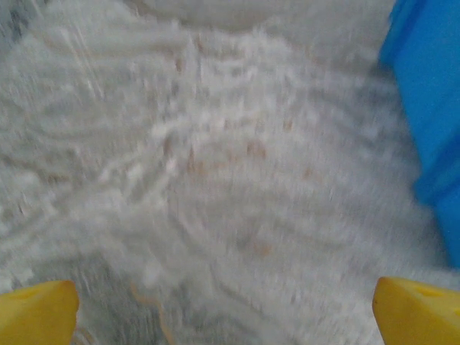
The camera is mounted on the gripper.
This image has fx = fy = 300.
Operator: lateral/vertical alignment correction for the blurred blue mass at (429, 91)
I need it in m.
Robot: right: 0.137 m, up: 0.042 m
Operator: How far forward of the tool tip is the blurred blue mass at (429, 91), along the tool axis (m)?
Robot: approximately 0.136 m
